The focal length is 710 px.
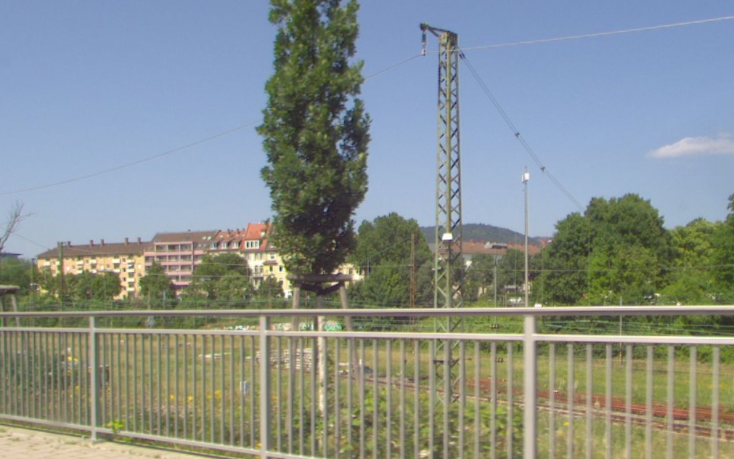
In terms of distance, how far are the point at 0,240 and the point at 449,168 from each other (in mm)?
13108

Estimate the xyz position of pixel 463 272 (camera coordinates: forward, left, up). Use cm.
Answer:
(2220, -306, -130)

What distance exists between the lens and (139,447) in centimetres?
712

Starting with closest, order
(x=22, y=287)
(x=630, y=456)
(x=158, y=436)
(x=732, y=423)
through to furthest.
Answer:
(x=158, y=436), (x=22, y=287), (x=630, y=456), (x=732, y=423)

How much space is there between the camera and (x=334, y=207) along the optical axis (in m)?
7.93

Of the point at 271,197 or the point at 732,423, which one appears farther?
the point at 732,423

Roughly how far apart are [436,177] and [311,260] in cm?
1466

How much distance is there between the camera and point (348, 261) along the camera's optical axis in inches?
327

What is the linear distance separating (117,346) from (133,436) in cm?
86

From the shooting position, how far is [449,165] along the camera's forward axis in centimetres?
2208

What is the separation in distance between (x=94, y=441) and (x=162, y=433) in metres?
0.91

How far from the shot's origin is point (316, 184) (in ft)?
25.8

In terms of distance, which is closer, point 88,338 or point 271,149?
point 88,338

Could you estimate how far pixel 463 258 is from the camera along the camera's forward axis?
2222 cm

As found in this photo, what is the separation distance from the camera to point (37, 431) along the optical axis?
8.21 metres

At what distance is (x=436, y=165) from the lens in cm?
2240

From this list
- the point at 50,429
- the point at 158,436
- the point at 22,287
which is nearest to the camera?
the point at 158,436

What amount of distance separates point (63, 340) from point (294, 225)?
2776mm

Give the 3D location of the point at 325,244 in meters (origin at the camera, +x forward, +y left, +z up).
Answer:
(8.06, 0.45, -0.17)

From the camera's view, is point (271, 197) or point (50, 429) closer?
point (271, 197)

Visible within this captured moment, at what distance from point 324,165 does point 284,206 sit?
61 cm

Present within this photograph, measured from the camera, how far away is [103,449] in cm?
704

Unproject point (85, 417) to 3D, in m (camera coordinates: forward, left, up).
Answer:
(8.07, 3.16, -2.04)
